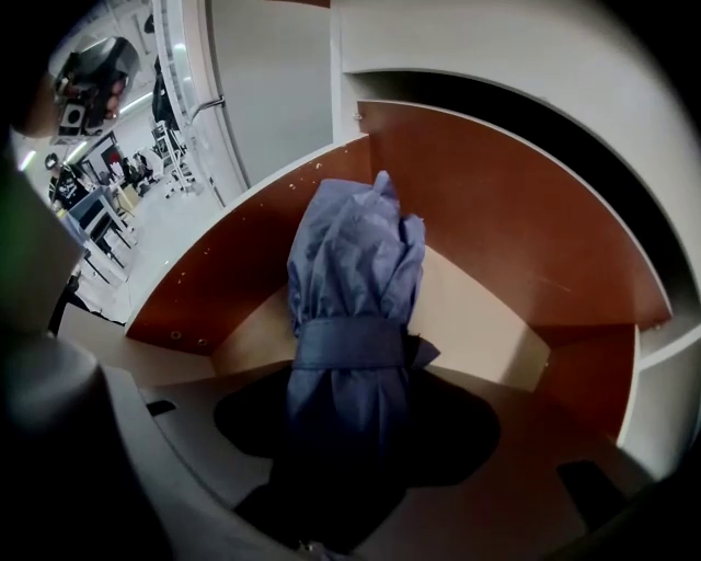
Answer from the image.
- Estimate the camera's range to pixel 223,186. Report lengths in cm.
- 43.1 cm
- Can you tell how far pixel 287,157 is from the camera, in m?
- 0.413 m
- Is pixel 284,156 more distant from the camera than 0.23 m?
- yes
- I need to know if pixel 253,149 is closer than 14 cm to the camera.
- no
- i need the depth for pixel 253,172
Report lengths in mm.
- 376 mm
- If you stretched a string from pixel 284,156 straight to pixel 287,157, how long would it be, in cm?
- 1.2 cm
